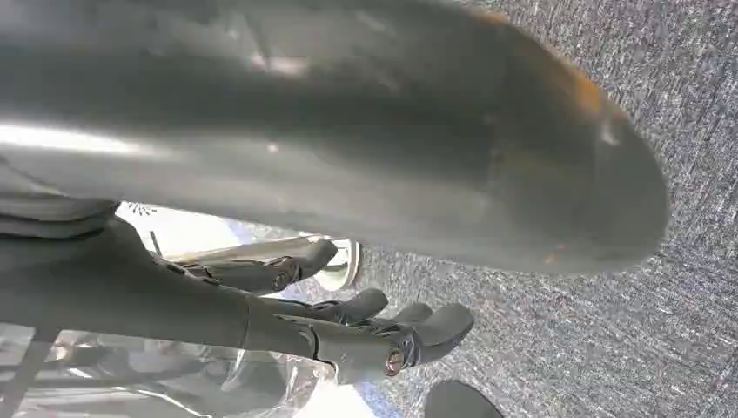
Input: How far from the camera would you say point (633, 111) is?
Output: 55cm
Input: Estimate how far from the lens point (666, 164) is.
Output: 53cm
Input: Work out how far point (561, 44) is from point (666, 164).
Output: 25cm
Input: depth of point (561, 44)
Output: 61cm
